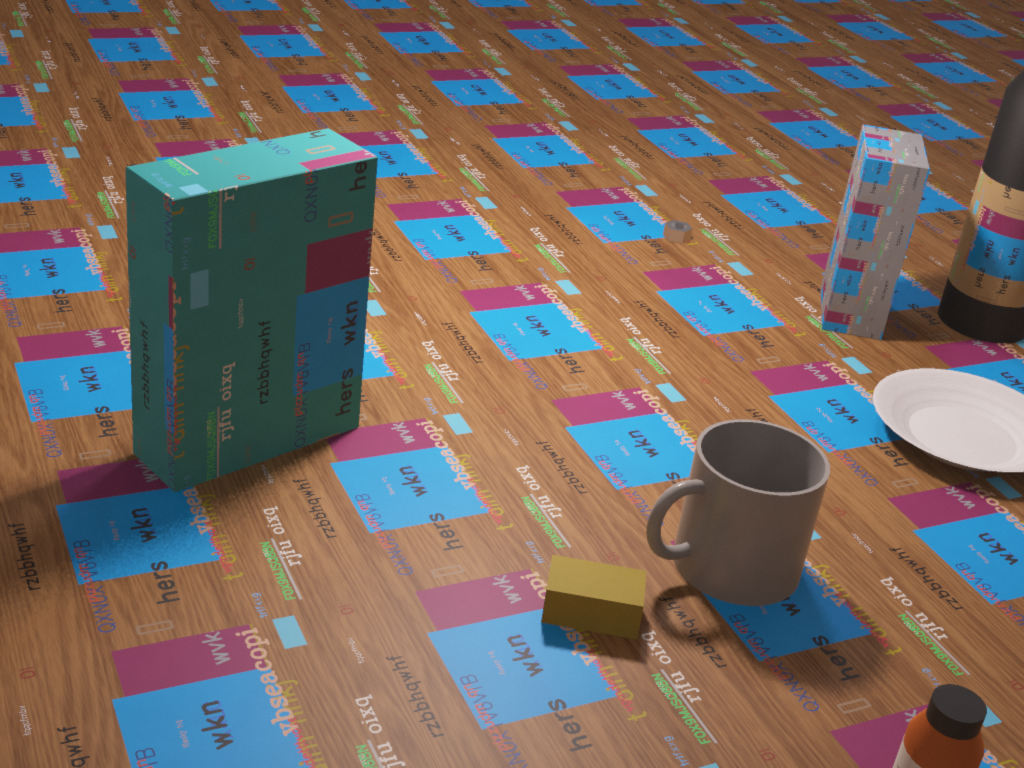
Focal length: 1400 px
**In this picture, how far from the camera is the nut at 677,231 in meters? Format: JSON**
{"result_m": 1.47}

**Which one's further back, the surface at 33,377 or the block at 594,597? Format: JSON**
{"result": "surface at 33,377"}

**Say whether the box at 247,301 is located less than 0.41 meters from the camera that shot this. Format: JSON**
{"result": false}

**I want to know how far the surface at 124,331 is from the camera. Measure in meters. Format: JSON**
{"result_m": 1.18}

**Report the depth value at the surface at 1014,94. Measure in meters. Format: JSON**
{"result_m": 1.26}

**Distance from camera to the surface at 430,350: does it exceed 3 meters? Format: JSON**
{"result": false}

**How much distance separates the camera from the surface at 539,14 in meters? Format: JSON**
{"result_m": 2.14}

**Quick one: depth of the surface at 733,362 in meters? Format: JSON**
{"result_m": 1.26}

